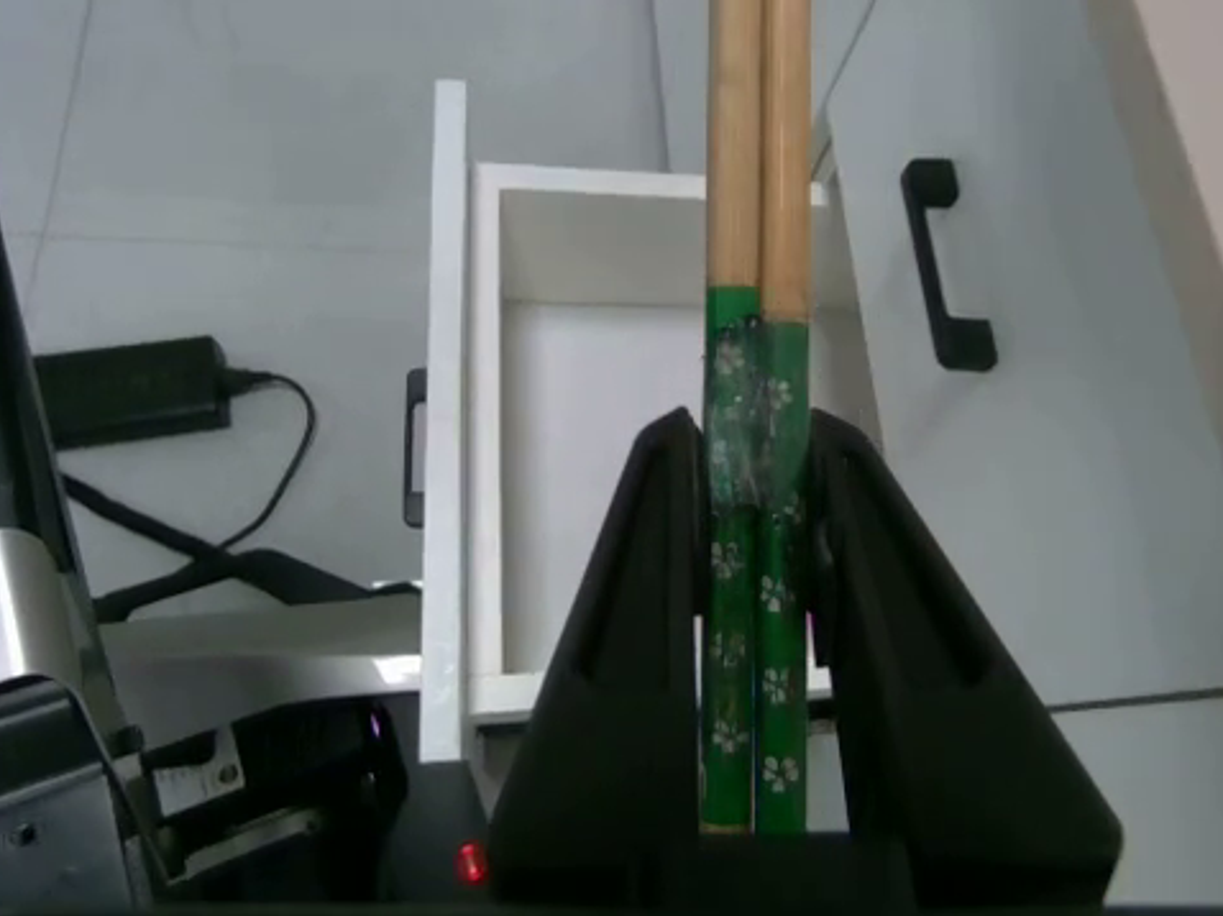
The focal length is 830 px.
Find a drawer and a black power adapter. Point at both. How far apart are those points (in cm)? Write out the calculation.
Drawer: at (1052, 451), depth ~ 31.4 cm
Black power adapter: at (139, 392), depth ~ 89.4 cm
Gap across the image ~ 73.9 cm
Depth gap = 89.4 - 31.4 = 58.0 cm
Distance = sqrt(gap across the image**2 + depth gap**2) = sqrt(73.9**2 + 58.0**2) = 93.9 cm
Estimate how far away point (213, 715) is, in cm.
62.6
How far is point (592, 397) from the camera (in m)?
0.616
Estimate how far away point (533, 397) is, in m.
0.611
